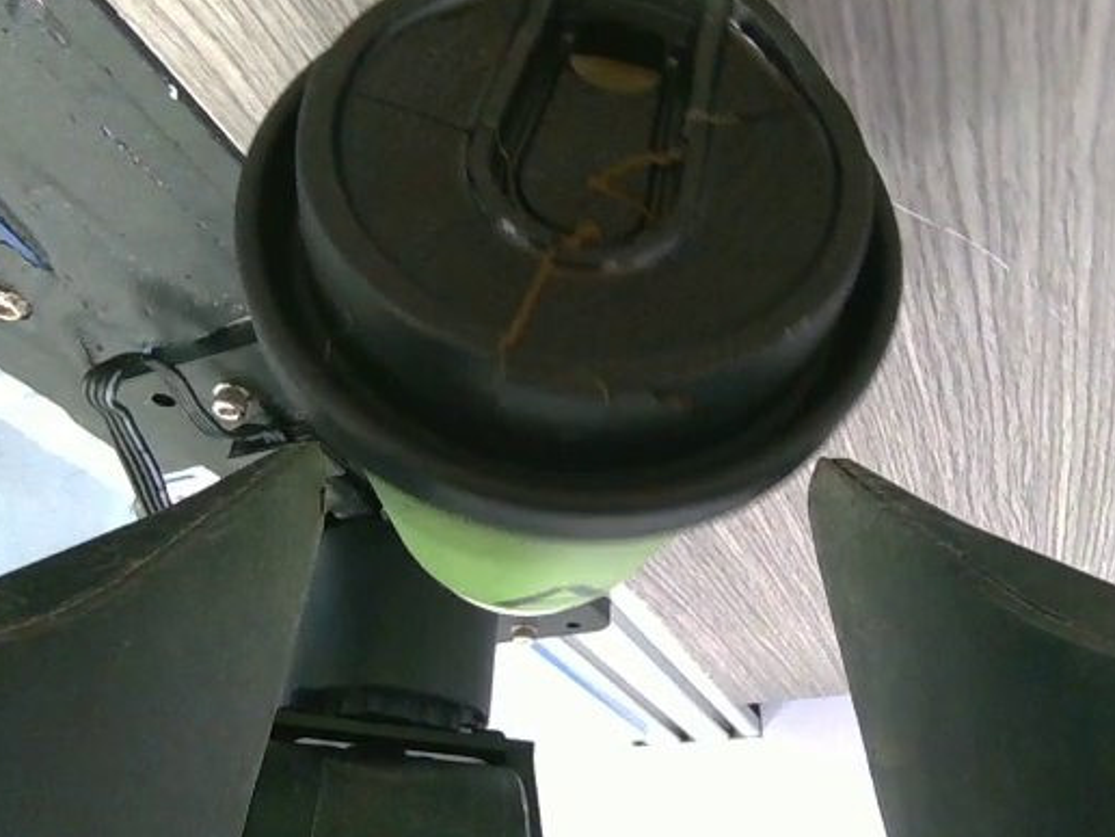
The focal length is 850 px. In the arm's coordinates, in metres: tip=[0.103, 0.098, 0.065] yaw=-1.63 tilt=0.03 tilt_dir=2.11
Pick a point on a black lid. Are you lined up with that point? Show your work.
Black lid: at (590, 197)
Where the gripper would land: (572, 251)
Offset right in the image ≈ 0.004 m
Offset up in the image ≈ 0.058 m
Image right, in the arm's axes = (cos(yaw), sin(yaw)) = (cos(-1.63), sin(-1.63)) = (-0.059, -0.998)
Image up, in the arm's axes = (-sin(yaw), cos(yaw)) = (0.998, -0.059)
Move = offset right × image right + offset up × image up = 0.004 × (-0.059, -0.998) + 0.058 × (0.998, -0.059) = (0.058, -0.007) m
Goal = tip + move = (0.103, 0.098) + (0.058, -0.007) = (0.161, 0.091) m
Distance to move = √(0.058² + (-0.007)²) = 0.058 m
Lined up (within 0.02 m)? 0.058 ≥ 0.02, so no
